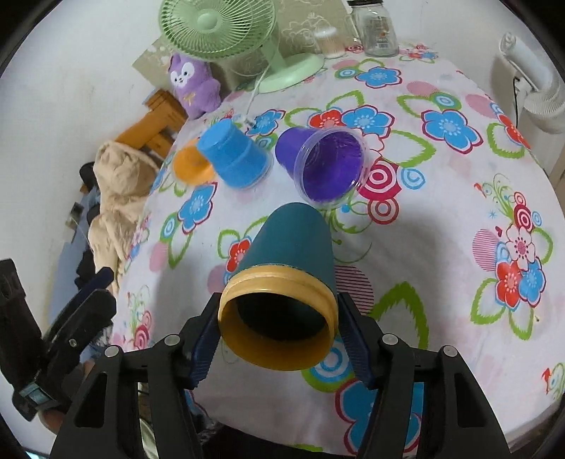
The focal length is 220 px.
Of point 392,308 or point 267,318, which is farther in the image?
point 392,308

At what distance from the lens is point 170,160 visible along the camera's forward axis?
0.470 meters

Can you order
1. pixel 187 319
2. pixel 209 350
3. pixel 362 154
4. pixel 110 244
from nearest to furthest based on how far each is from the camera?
pixel 209 350 → pixel 362 154 → pixel 187 319 → pixel 110 244

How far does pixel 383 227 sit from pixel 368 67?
345mm

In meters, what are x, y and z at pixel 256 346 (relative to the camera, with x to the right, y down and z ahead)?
(-0.014, 0.058, 0.110)

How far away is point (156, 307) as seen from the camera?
0.274 meters

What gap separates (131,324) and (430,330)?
412 millimetres

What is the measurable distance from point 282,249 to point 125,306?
386 millimetres

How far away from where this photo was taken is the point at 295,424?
137 millimetres

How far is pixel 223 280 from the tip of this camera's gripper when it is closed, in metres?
0.124

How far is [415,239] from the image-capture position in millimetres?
158

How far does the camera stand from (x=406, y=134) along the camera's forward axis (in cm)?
19.8

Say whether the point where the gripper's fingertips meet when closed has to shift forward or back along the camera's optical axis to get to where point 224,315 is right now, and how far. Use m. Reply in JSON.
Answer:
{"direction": "back", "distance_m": 0.032}

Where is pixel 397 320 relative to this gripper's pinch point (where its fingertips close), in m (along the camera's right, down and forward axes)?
(0.088, 0.024, 0.012)

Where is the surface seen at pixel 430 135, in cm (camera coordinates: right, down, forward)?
(17.1, -12.1, 18.3)

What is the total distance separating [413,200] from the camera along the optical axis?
170 mm

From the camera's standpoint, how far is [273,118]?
328 millimetres

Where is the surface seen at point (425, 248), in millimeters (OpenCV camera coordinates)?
(119, 6, 151)

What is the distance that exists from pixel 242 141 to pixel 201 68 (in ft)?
1.291

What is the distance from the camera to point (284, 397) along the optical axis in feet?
0.500

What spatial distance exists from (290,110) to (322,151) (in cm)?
15.1

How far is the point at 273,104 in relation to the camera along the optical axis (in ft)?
1.154

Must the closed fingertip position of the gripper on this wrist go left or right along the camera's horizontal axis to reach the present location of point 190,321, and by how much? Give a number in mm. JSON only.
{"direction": "left", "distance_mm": 41}

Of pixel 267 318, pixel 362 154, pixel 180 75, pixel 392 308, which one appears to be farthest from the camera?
pixel 180 75

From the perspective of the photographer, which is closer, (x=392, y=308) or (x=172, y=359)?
(x=172, y=359)

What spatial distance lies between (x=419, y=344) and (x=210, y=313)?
0.481 ft
